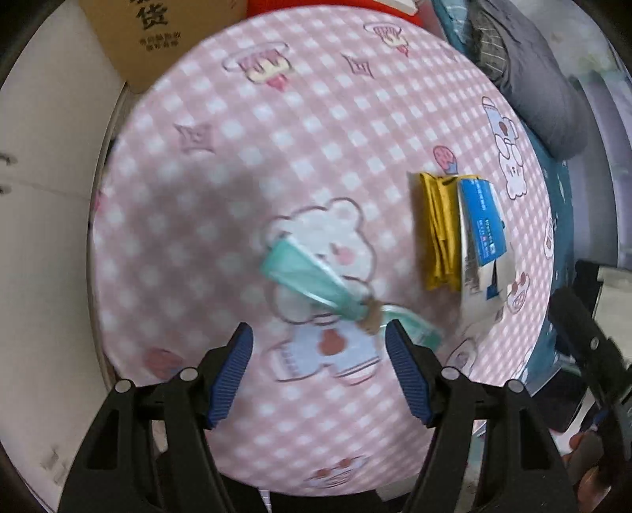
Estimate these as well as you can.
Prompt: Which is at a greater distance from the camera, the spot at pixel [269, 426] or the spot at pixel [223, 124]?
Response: Of the spot at pixel [269, 426] and the spot at pixel [223, 124], the more distant from the viewpoint is the spot at pixel [269, 426].

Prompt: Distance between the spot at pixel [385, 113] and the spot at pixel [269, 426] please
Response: The direct distance between the spot at pixel [385, 113] and the spot at pixel [269, 426] works out to 0.259 m.

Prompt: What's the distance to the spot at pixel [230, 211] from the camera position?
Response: Looking through the camera, the spot at pixel [230, 211] is about 0.137 m away.

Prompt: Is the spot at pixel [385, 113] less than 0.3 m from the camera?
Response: yes

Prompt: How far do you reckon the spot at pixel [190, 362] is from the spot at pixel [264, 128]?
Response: The distance separating the spot at pixel [190, 362] and the spot at pixel [264, 128] is roughly 0.160 m.

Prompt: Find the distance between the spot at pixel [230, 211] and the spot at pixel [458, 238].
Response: The spot at pixel [230, 211] and the spot at pixel [458, 238] sit about 0.150 m from each other.

